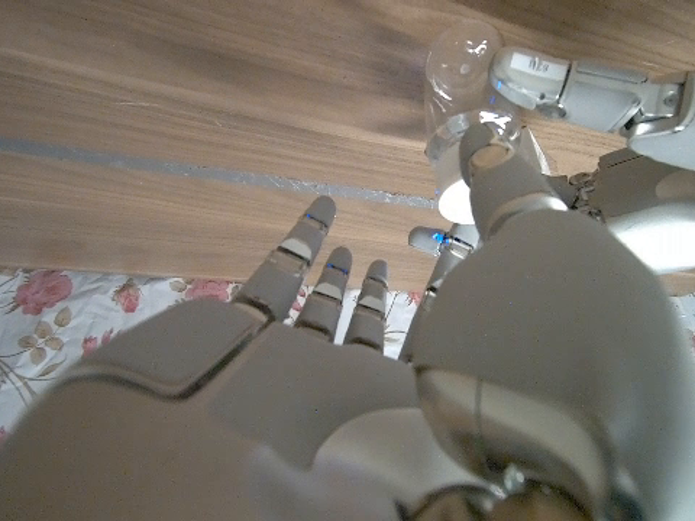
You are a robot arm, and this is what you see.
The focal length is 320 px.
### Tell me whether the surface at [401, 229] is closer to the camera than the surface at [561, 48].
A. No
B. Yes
A

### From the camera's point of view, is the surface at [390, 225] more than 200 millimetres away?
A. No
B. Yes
B

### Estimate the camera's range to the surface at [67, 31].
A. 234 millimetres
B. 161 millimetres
A

